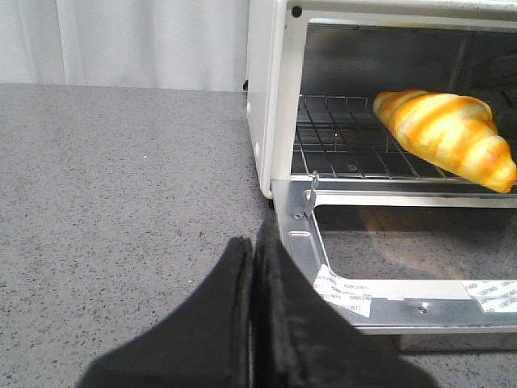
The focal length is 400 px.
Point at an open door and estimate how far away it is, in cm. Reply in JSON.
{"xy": [388, 286], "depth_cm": 26.8}
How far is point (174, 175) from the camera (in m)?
0.452
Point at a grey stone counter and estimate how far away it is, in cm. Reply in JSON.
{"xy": [122, 186], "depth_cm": 42.3}
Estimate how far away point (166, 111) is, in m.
0.620
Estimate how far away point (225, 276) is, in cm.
9.4
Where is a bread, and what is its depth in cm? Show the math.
Position in the image: (444, 133)
Edge pixels: (434, 165), (464, 96)
Span in pixels = √((464 − 434)² + (165 − 96)²) = 75 px
Physical span ≈ 6.4 cm
Depth = focal length × physical span ÷ span in pixels = 400 × 6.4 ÷ 75 = 34.1 cm
